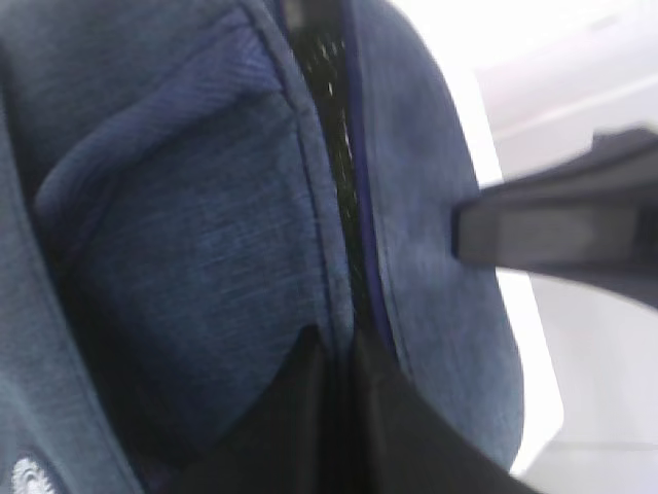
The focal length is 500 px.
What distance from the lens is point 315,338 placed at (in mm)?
111

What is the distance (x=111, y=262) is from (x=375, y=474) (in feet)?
0.264

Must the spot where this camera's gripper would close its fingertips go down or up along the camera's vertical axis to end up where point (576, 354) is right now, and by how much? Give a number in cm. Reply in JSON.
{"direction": "down", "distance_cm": 19.6}

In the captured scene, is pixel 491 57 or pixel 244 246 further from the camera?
pixel 491 57

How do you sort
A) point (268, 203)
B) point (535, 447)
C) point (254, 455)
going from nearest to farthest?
point (254, 455), point (268, 203), point (535, 447)

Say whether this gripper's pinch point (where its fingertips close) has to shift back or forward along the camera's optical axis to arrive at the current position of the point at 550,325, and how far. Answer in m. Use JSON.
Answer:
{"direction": "forward", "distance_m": 0.817}

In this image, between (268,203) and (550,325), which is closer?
(268,203)

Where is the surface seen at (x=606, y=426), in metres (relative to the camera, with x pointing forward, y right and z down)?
(0.922, 0.500, 0.354)

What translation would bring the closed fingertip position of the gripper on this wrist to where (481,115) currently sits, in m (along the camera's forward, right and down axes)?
(0.721, 0.250, -0.225)

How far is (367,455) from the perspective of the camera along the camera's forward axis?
0.070 m

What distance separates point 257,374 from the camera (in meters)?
0.114

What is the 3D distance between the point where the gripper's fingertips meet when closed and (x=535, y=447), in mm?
703

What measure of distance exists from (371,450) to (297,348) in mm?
38

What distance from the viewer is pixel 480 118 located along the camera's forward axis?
0.833 m

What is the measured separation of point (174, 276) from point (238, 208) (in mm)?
22

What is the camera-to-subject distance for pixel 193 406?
4.71 inches

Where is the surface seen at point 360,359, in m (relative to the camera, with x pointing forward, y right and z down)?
(0.098, 0.006, 0.025)

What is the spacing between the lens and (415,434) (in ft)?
0.245

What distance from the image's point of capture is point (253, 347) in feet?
0.371

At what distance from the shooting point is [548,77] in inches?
37.10

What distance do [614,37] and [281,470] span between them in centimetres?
99.1

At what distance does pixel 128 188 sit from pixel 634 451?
3.601 ft

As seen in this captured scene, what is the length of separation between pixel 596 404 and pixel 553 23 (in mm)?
669

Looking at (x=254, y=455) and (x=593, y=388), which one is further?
(x=593, y=388)

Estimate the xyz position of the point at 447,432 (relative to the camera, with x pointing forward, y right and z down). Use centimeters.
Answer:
(7.7, 1.8, 3.0)

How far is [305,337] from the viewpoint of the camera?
108 mm

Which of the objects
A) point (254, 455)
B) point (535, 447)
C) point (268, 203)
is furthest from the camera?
point (535, 447)
